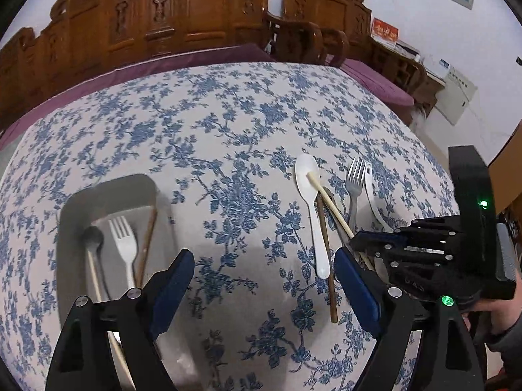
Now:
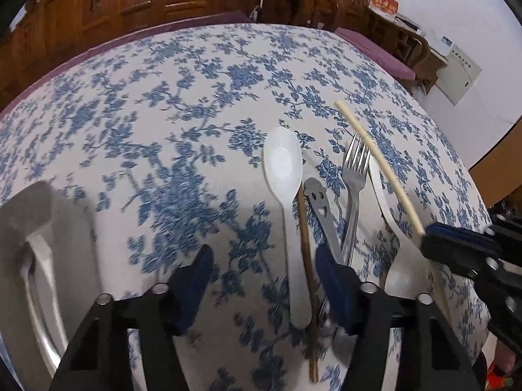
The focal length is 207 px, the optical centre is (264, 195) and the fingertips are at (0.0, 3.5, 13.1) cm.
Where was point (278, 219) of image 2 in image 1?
[306, 211]
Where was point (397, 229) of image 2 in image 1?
[383, 222]
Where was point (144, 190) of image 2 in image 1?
[212, 191]
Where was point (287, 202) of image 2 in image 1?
[310, 201]
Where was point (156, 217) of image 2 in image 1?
[224, 208]
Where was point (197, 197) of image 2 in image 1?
[252, 196]
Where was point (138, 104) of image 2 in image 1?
[194, 129]
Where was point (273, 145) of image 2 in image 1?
[300, 166]
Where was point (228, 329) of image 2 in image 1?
[276, 280]
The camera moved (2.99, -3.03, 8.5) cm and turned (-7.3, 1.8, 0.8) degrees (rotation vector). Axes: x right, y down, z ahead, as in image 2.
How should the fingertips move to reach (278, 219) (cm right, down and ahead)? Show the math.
Match in image 1: (306, 211)
Lens distortion: small
Corrected for the turn = (306, 211) rotated by (7.3, -1.8, -0.8) degrees = (299, 184)
Parallax in y = 184 - 219 = -35 px
Pixels from centre = 184 - 195 = -11 px
Depth = (focal length * move down - pixels from centre * move ahead) / parallax = (207 * (-3.03) - (-11) * 8.5) / (-35) = (-627.21 - (-93.5)) / (-35) = -533.71 / (-35) = 15.2 cm
Right of the camera = (x - centre x) * depth / focal length = (278 - 264) * 15.2 / 207 = 1.0 cm
Down from the camera = (y - centre y) * depth / focal length = (219 - 195) * 15.2 / 207 = 1.8 cm
From the fingertips = (right, down, depth) - fingertips = (1.0, 1.8, 15.2) - (0.0, 3.5, 13.1) = (1.0, -1.7, 2.1) cm
Between the fingers? no
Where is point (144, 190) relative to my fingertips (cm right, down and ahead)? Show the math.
Match in image 1: (212, 191)
Lens distortion: too large to triangulate
Depth: about 14.8 cm
Right of the camera: about -9.8 cm
Down from the camera: about -0.4 cm
From the fingertips = (right, down, depth) - fingertips = (-9.8, -0.4, 14.8) - (0.0, 3.5, 13.1) = (-9.8, -3.9, 1.7) cm
Between the fingers? no
